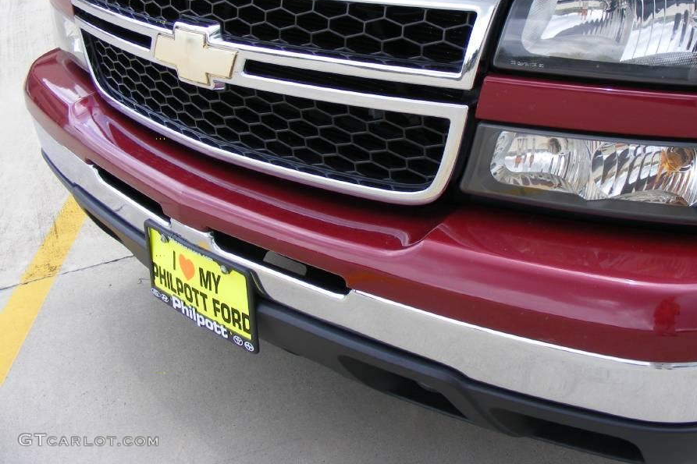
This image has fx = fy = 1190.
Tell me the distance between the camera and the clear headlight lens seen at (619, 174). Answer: From where the picture was taken, the clear headlight lens seen at (619, 174) is about 1.75 m away.
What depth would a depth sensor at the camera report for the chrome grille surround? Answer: The depth of the chrome grille surround is 1.90 m.
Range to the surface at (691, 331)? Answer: The surface at (691, 331) lies at roughly 1.65 m from the camera.
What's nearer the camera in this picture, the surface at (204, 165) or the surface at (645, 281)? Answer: Between the surface at (204, 165) and the surface at (645, 281), the one that comes first in depth is the surface at (645, 281).
